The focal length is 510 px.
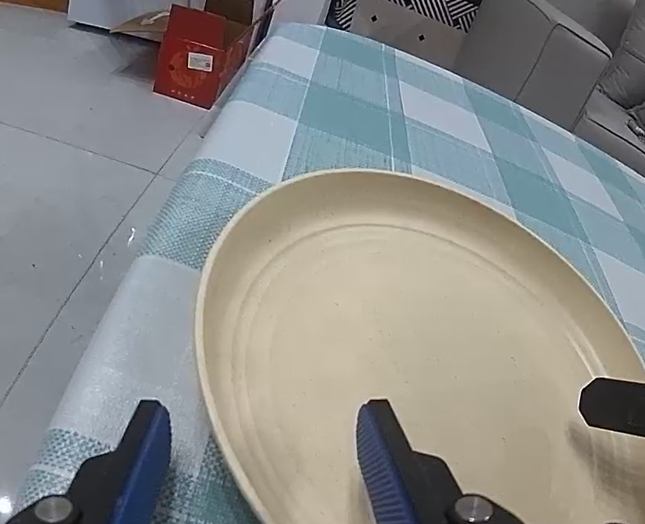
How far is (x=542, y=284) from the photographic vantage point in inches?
9.08

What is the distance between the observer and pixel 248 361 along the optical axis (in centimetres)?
15.2

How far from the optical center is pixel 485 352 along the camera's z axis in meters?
0.196

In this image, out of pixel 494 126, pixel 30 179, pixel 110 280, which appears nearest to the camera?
pixel 494 126

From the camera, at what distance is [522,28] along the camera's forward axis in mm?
1195

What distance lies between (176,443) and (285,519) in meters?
0.038

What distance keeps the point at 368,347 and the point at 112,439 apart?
0.092m

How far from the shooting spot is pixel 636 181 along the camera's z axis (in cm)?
52.0

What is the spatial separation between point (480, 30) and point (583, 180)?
1.373 m

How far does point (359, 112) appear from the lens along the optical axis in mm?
335

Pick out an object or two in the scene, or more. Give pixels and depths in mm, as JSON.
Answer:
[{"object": "cream plate", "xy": [421, 344], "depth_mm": 187}, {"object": "checked tablecloth", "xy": [441, 131], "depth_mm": 366}]

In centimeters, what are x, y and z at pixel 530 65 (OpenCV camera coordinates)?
(51.9, -48.0, 109.8)

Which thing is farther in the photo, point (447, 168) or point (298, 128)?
point (447, 168)

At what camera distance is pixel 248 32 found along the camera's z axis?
1.230 meters

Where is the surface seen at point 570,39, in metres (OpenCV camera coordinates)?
(0.593, -0.517, 0.997)

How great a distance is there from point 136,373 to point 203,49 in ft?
3.589

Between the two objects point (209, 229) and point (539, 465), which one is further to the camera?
point (209, 229)

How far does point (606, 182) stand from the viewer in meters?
0.456
